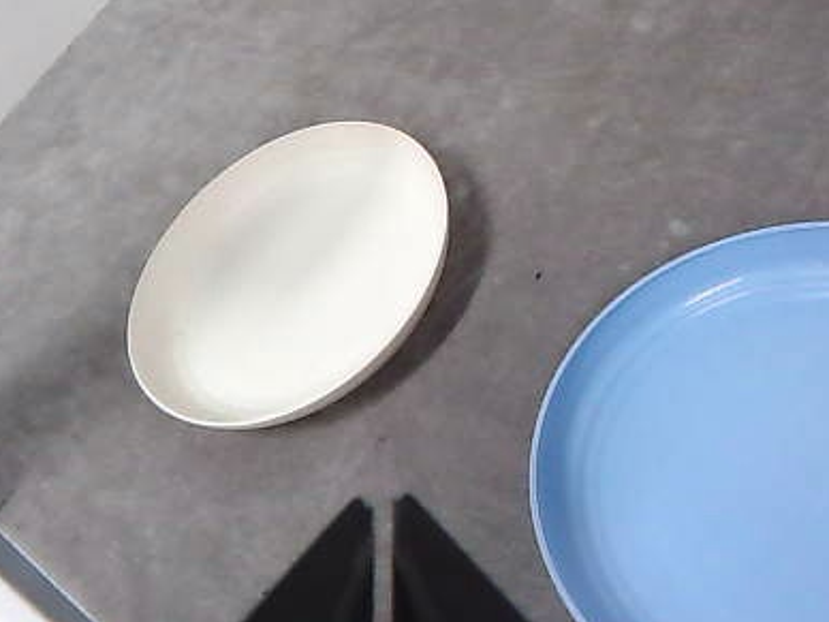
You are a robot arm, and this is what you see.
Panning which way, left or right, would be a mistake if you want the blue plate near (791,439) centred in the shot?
Left.
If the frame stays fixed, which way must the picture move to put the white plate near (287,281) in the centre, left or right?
Right.
